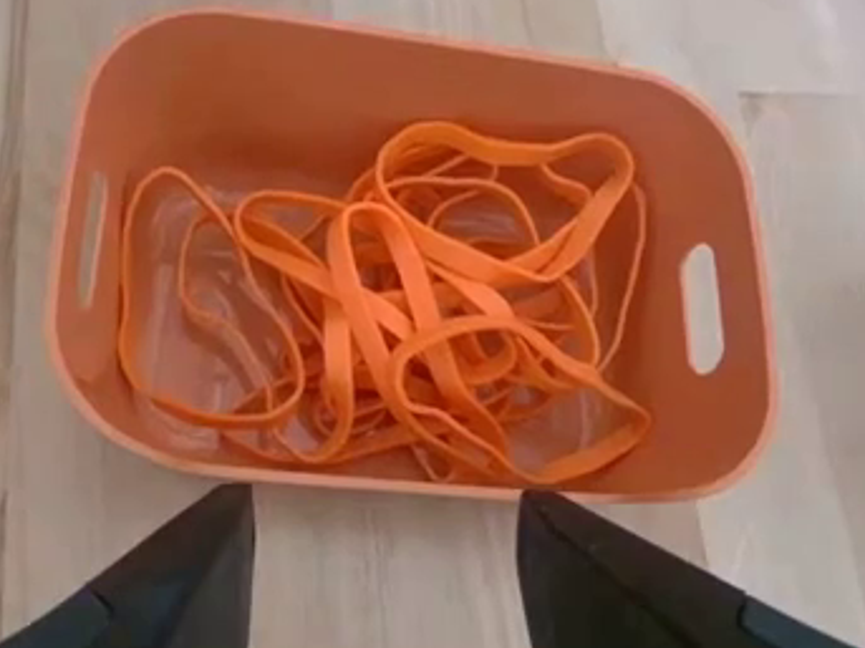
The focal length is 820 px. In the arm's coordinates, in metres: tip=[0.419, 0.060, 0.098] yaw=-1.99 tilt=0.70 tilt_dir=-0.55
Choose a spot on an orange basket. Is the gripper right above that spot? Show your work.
Orange basket: at (253, 99)
Spot straight below the gripper: (311, 587)
Offset right in the picture ≈ -0.019 m
Offset up in the picture ≈ 0.114 m
Picture right, in the arm's axes = (cos(yaw), sin(yaw)) = (cos(-1.99), sin(-1.99)) = (-0.407, -0.913)
Picture up, in the arm's axes = (-sin(yaw), cos(yaw)) = (0.913, -0.407)
Move = offset right * picture right + offset up * picture up = -0.019 * (-0.407, -0.913) + 0.114 * (0.913, -0.407) = (0.112, -0.029) m
New position = tip + move = (0.419, 0.060) + (0.112, -0.029) = (0.531, 0.031) m
Distance to move = sqrt(0.112^2 + (-0.029)^2) = 0.116 m
Lined up (within 0.02 m)? 0.116 >= 0.02, so no
